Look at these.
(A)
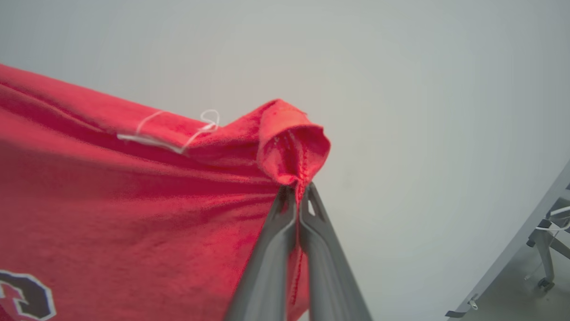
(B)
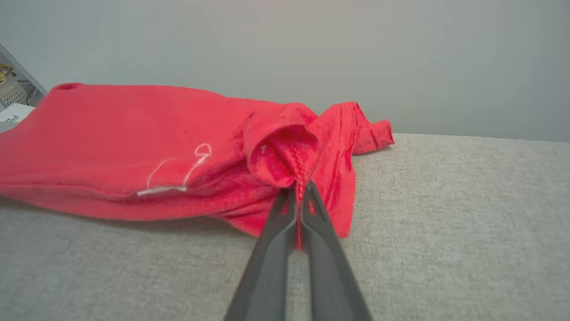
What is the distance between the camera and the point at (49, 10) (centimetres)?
36.1 cm
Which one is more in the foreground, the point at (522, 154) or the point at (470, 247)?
the point at (470, 247)
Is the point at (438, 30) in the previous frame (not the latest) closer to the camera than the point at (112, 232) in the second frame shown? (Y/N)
N
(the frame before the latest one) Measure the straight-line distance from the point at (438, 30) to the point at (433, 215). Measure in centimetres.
31.5 cm
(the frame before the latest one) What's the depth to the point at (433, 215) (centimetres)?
42.5 cm
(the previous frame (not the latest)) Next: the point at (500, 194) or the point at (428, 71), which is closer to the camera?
the point at (428, 71)
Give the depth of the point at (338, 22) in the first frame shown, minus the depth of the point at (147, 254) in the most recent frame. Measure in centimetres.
19.8 cm
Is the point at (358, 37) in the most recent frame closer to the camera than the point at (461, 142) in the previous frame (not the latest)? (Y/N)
Y
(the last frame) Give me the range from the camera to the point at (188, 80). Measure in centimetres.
41.7 cm
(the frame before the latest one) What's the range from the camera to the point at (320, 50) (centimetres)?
35.5 cm
